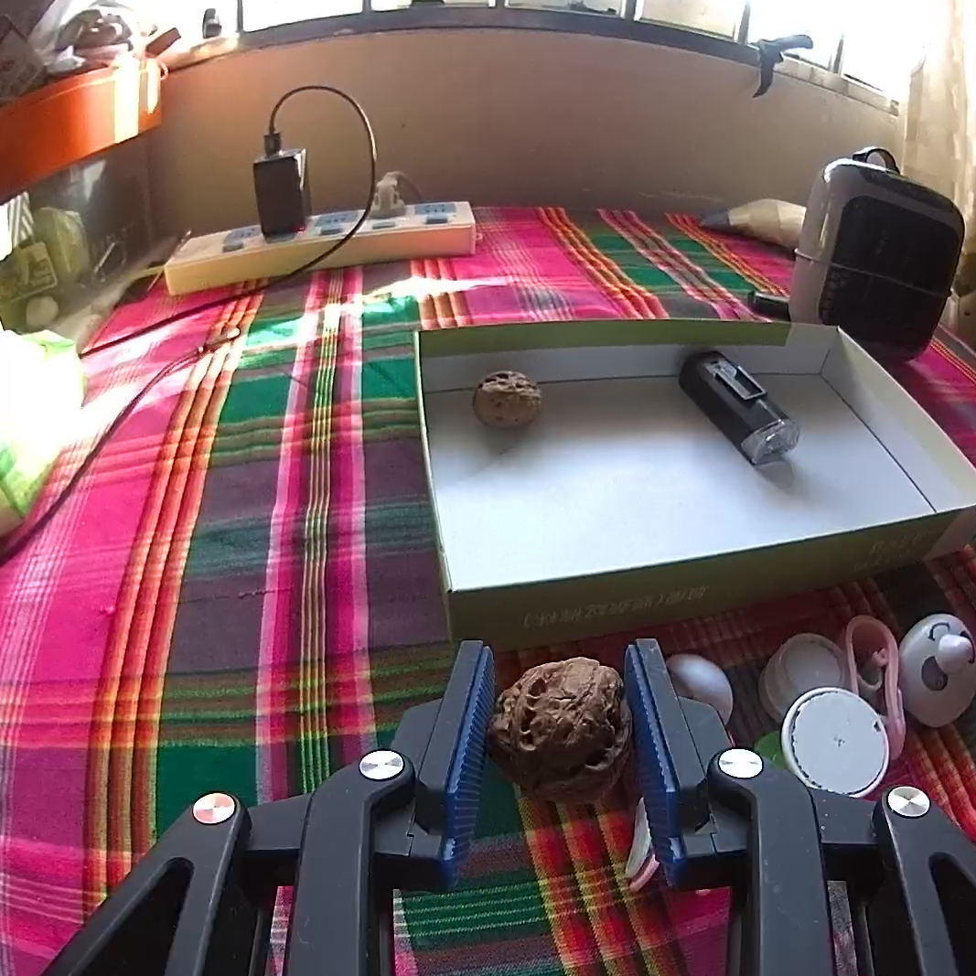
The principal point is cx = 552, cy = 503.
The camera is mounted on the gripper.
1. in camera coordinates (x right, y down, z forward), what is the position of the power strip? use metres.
(-0.175, -0.201, 0.362)
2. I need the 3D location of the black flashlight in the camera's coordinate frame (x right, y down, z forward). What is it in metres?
(0.085, -0.050, 0.249)
